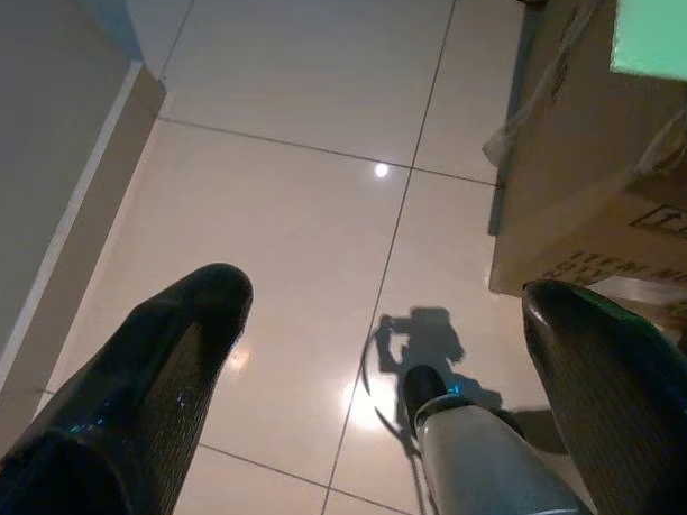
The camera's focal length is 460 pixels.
<question>So how far is the surface at 617,408 from the surface at 429,314? In mm, please.</question>
<answer>687 millimetres</answer>
<question>Need the closer of the surface at 181,401 and the surface at 463,141 to the camera.</question>
<answer>The surface at 181,401</answer>
<question>Does the surface at 617,408 lie farther from the camera than the surface at 544,325?</question>
<answer>No</answer>
<question>Quick one: depth of the surface at 222,453? In mm, please.</question>
<answer>727 millimetres</answer>
<question>In the actual world, the surface at 135,316 is how far from the surface at 463,141? In mm, please.</question>
<answer>801 millimetres</answer>
<question>Looking at this photo, what's the depth of the surface at 429,314? In mm, please.</question>
<answer>744 millimetres</answer>
